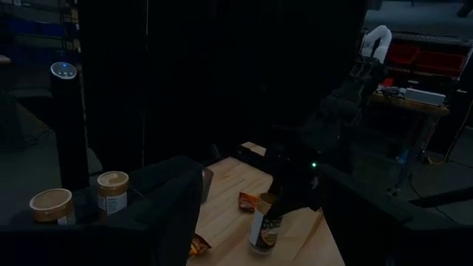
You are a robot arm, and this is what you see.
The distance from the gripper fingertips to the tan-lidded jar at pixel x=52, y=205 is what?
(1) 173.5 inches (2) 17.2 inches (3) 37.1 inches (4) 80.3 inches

2

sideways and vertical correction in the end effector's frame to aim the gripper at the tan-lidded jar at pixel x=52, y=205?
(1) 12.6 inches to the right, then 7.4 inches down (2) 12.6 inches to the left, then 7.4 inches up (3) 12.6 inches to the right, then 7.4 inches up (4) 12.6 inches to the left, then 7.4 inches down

4

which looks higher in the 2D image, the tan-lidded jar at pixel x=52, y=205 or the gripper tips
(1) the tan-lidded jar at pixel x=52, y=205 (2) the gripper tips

2

